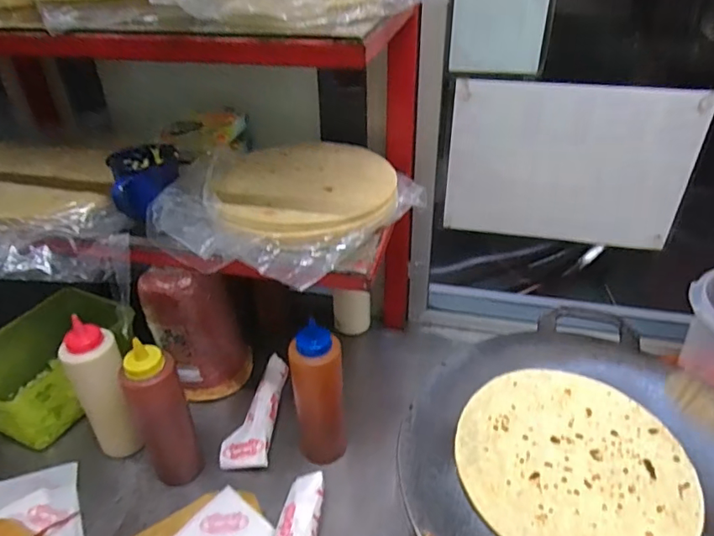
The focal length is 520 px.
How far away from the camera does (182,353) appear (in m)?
0.717

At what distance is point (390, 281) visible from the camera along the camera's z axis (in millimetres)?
837

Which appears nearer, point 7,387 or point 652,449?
point 652,449

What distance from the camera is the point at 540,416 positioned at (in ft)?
1.720

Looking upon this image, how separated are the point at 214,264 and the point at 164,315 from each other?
0.726 feet

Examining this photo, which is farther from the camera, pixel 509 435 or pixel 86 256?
pixel 86 256

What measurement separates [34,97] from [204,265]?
52.3 cm

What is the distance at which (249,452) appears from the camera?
2.152 feet

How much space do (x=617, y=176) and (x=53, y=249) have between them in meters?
0.685

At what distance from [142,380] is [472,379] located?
1.173 feet

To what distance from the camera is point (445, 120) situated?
68.6 centimetres

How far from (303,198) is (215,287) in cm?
21.4

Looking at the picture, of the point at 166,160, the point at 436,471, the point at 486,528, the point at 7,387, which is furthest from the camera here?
the point at 7,387

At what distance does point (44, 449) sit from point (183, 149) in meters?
0.443

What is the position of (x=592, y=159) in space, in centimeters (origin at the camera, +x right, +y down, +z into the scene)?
(30.1, -13.9, 66.2)

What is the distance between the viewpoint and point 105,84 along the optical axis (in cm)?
81.3

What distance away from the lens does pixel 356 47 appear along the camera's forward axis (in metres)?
0.391

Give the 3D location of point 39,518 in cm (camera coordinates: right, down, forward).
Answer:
(-36.6, 28.9, 59.6)

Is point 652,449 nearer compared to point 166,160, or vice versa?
point 652,449

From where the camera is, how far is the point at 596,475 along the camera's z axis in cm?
47.1

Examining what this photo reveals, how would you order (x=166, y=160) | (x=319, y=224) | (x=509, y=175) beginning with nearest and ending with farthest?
(x=319, y=224), (x=166, y=160), (x=509, y=175)

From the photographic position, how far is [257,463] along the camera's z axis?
2.113 feet

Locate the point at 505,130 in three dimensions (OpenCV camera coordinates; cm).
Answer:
(19.2, -17.8, 67.1)
